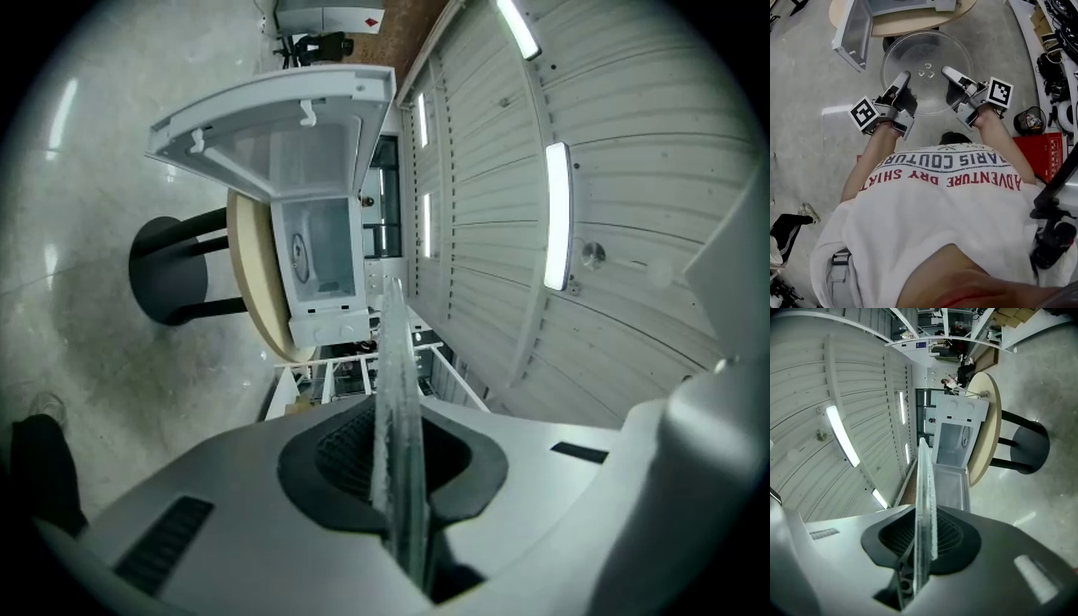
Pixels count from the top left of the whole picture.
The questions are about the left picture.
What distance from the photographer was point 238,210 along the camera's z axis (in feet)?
0.948

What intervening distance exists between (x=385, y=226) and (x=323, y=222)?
5378 millimetres

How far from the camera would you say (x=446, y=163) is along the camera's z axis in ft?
9.455

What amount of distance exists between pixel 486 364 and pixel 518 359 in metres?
0.839

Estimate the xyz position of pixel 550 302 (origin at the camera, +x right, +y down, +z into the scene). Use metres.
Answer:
(1.838, -0.043, 1.615)

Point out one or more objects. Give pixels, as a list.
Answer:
- white microwave (317, 253)
- black pedestal (167, 271)

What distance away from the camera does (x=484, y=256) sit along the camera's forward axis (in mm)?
2574

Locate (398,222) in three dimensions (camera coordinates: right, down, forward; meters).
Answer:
(0.421, -2.665, 5.406)

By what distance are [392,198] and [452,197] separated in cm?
261.5

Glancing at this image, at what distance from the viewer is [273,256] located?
0.483 meters

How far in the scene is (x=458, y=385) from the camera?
67.91 inches

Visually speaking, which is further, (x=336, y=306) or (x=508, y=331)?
(x=508, y=331)

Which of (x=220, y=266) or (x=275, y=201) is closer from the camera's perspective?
(x=275, y=201)

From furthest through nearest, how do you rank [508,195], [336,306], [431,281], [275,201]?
[431,281]
[508,195]
[336,306]
[275,201]

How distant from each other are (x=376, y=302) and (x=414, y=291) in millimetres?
1292

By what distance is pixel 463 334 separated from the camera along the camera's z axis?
11.180 ft

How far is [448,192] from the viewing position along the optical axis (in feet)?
10.125

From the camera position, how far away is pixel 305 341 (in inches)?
21.83
